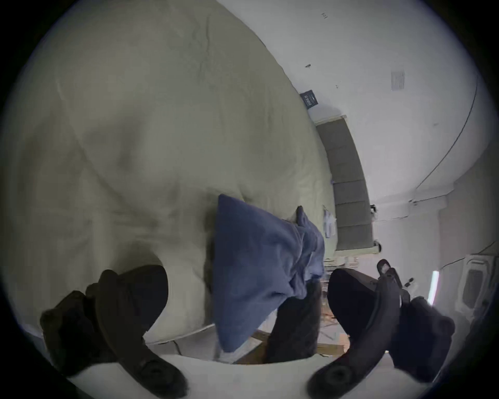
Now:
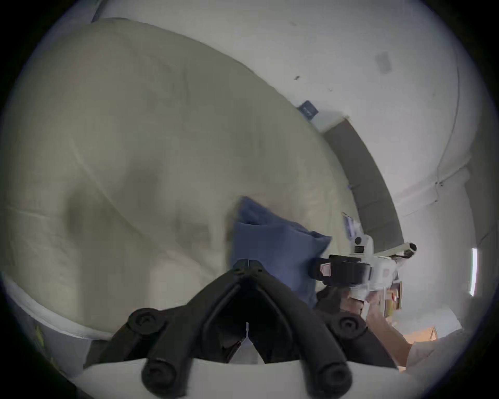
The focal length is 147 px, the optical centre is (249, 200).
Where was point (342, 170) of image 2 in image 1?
[328, 165]
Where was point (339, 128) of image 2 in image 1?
[333, 125]
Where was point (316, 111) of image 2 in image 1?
[316, 103]
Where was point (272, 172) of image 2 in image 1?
[276, 149]
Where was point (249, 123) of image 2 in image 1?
[261, 93]
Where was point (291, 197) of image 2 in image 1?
[289, 180]
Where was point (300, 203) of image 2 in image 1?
[295, 188]
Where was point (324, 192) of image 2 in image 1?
[313, 182]
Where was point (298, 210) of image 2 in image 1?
[293, 195]
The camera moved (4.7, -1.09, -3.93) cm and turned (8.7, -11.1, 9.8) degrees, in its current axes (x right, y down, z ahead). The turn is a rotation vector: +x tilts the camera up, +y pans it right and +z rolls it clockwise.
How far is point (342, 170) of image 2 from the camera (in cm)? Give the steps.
In image 1: (328, 165)
Lens distortion: too large to triangulate
Depth ≈ 98.2 cm
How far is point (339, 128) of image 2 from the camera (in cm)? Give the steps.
In image 1: (333, 125)
Lens distortion: too large to triangulate
Depth ≈ 107.5 cm
